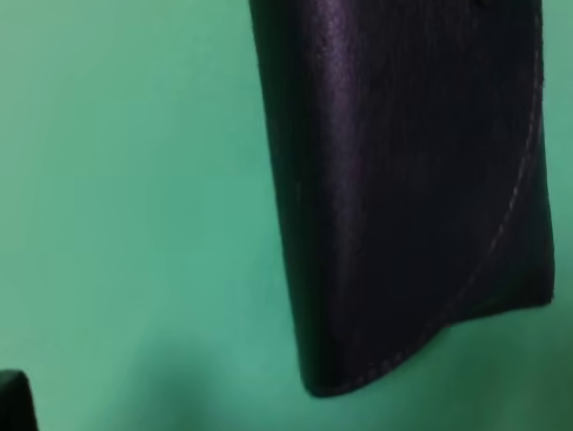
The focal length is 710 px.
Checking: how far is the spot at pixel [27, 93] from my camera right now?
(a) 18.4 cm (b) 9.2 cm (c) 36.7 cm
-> (a) 18.4 cm
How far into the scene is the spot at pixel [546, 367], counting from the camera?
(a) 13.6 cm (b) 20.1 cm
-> (b) 20.1 cm
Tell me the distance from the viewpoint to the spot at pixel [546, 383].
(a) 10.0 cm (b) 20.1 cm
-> (b) 20.1 cm
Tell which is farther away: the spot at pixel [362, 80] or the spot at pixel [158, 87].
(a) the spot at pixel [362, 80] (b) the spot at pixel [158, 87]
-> (b) the spot at pixel [158, 87]
